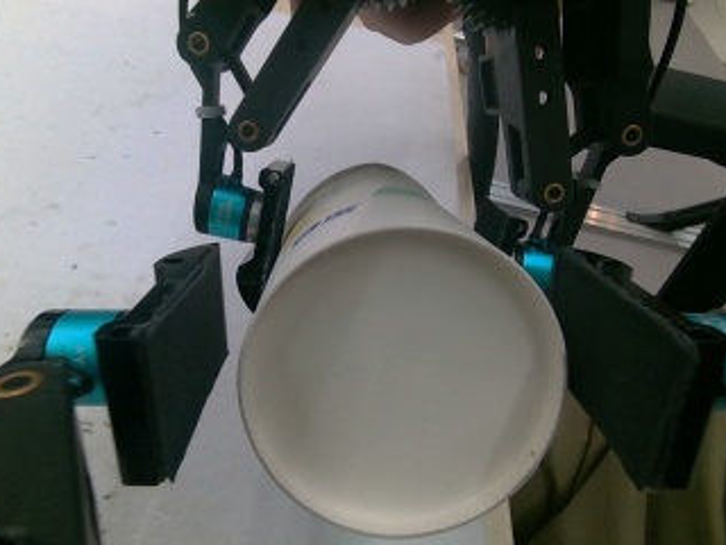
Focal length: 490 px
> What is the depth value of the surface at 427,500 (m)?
0.078
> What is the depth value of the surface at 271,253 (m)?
0.133
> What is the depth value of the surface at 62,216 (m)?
0.248
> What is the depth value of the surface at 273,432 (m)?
0.074
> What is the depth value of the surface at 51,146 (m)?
0.279
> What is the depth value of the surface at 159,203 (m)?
0.265
